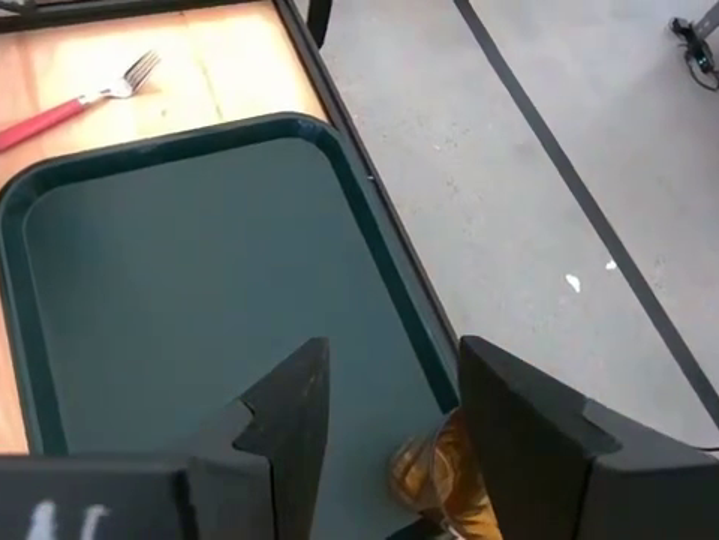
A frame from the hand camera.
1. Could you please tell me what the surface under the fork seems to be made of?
Light-coloured wood
2. distance from camera to the red-handled fork at pixel (72, 104)?
503 mm
3. Does the spot at pixel (703, 278) or the cup at pixel (430, 474) sit farther from the camera?
The spot at pixel (703, 278)
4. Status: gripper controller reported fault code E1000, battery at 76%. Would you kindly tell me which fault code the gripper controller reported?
E1000
5. Tell me the distance between the spot at pixel (613, 311) and the cup at pixel (430, 474).
1555 mm
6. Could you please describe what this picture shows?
A gripper's two dark jaws are over a dark green tray with a shiny amber-brown object near its edge, while a utensil lies on the wooden surface beside it and a grey floor is visible to the right.
